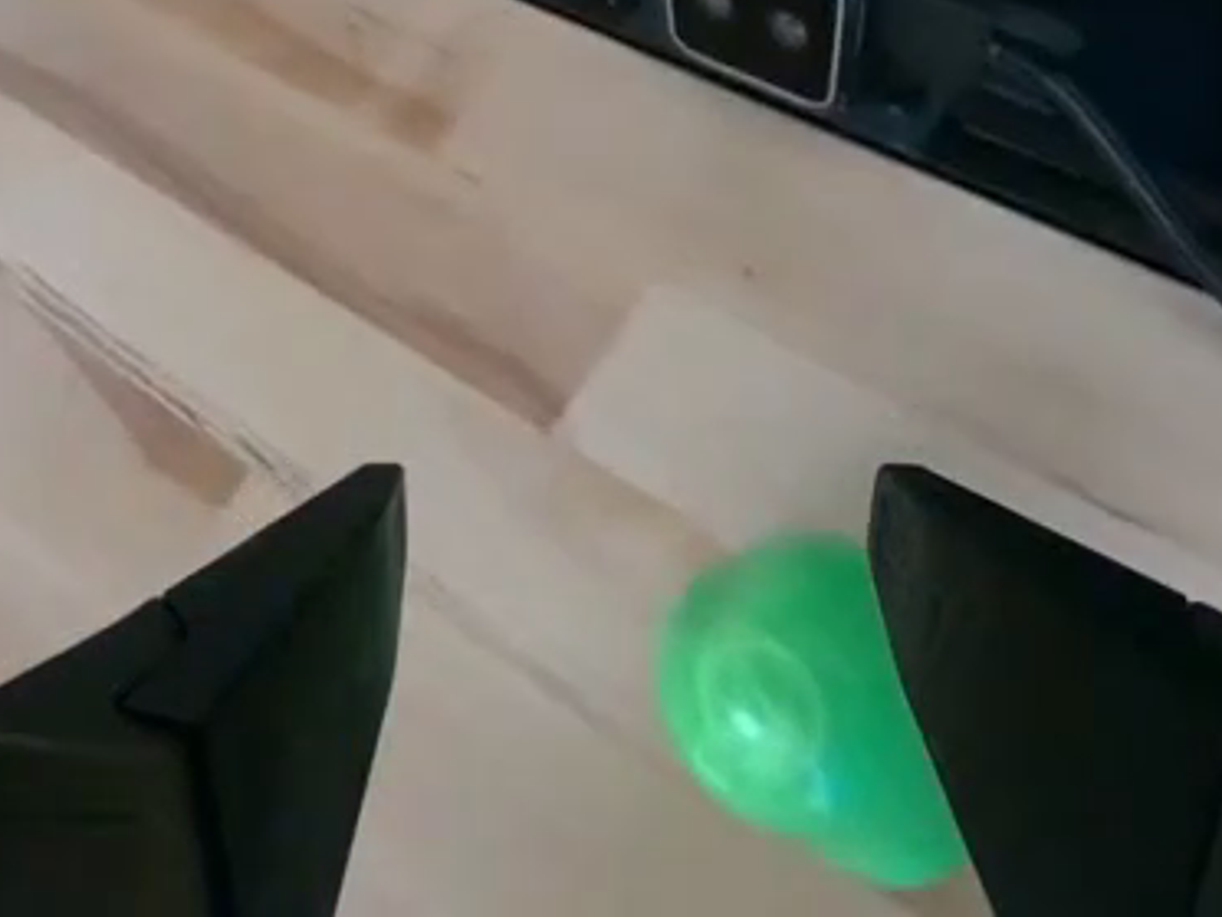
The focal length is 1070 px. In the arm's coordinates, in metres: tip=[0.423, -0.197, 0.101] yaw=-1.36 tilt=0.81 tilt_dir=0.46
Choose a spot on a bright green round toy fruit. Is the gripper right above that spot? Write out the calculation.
Bright green round toy fruit: at (799, 741)
Going straight down, the gripper lands at: (736, 624)
Error right in the image ≈ 0.009 m
Error up in the image ≈ -0.017 m
Image right, in the arm's axes = (cos(yaw), sin(yaw)) = (cos(-1.36), sin(-1.36)) = (0.209, -0.978)
Image up, in the arm's axes = (-sin(yaw), cos(yaw)) = (0.978, 0.209)
Move = error right * image right + error up * image up = 0.009 * (0.209, -0.978) + (-0.017) * (0.978, 0.209) = (-0.015, -0.012) m
Target = tip + move = (0.423, -0.197) + (-0.015, -0.012) = (0.408, -0.209) m
Length of the move = sqrt((-0.015)^2 + (-0.012)^2) = 0.019 m
Lined up (within 0.02 m)? 0.019 < 0.02, so yes
